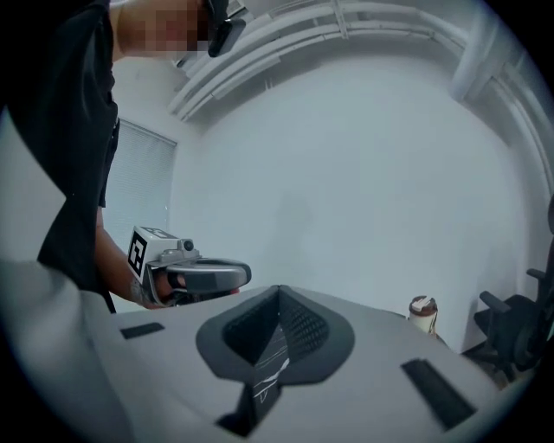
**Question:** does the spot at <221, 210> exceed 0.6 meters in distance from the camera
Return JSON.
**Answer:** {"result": true}

